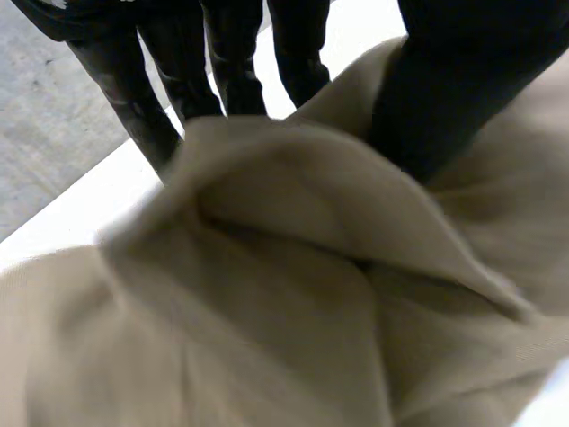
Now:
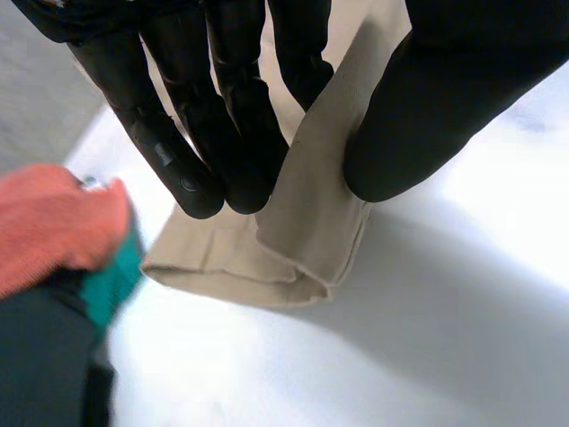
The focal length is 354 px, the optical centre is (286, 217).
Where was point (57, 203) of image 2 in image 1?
out of view
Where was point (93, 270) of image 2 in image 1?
out of view
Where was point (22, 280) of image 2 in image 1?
out of view
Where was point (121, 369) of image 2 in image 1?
out of view
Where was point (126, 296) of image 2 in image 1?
out of view
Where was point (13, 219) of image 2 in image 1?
out of view
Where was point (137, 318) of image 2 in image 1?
out of view
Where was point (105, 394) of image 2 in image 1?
out of view
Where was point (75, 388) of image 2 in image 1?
out of view
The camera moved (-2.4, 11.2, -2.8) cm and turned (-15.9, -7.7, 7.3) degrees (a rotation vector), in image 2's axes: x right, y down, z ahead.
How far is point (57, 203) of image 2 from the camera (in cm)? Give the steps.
Same point in image 1: out of view, so can't triangulate
Depth ~ 35.9 cm
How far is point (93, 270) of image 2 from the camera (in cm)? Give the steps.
Same point in image 1: out of view, so can't triangulate
Depth ~ 32.1 cm
